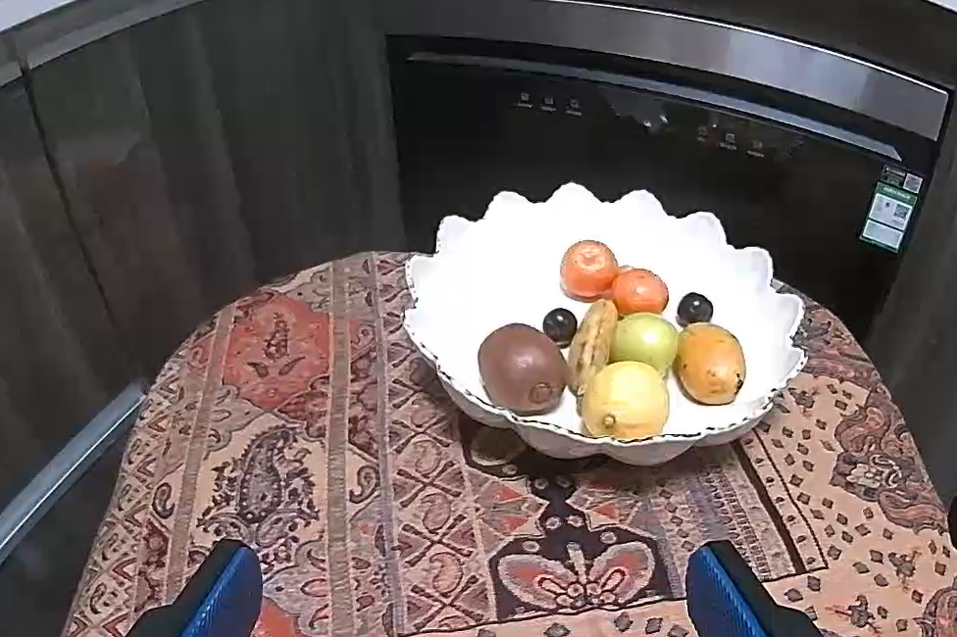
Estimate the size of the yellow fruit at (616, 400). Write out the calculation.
True size ≈ 5.4 cm
Edge pixels: (580, 400), (669, 400)
Size in the image = 669 - 580 = 89 px
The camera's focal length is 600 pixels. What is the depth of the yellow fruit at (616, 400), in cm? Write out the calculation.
Depth = focal length × true size / size in the image = 600 × 5.4 / 89 = 36.4 cm
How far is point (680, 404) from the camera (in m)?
0.41
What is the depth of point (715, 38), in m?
0.45
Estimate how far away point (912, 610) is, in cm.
28.0
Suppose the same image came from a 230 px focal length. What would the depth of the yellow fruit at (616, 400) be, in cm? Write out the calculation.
Depth = focal length × true size / size in the image = 230 × 5.4 / 89 = 14.0 cm
